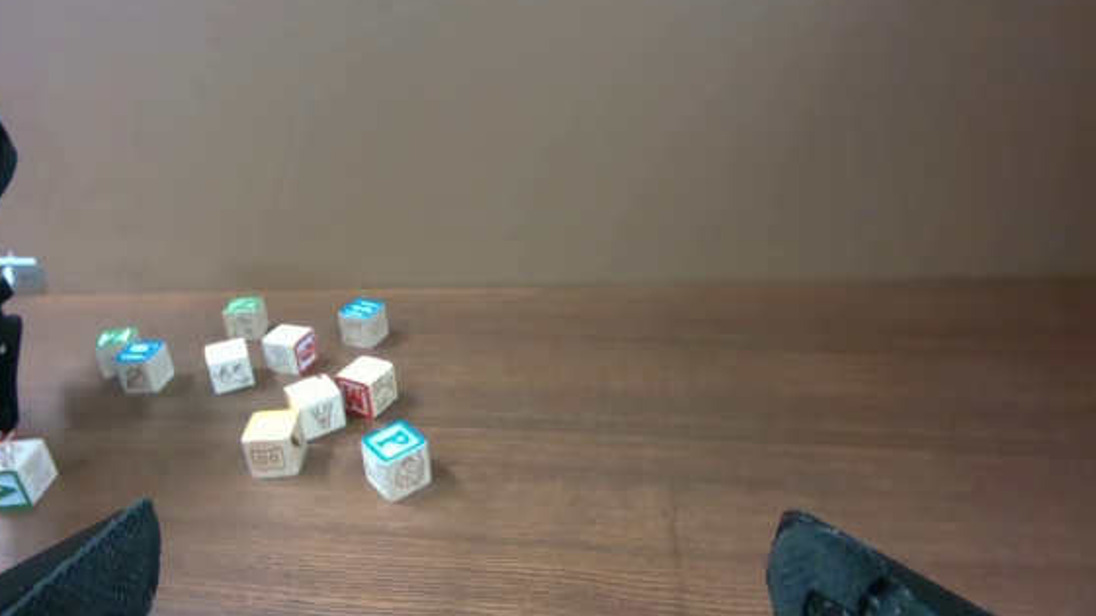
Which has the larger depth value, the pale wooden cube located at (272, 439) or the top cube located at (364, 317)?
The top cube
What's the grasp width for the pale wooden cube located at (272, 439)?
3.7 cm
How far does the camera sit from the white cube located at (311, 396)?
42.4 cm
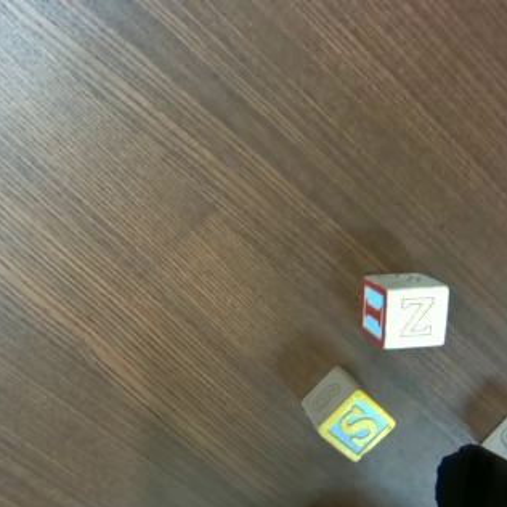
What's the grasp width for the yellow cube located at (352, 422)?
4.0 cm
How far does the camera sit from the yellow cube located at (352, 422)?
25.4 cm
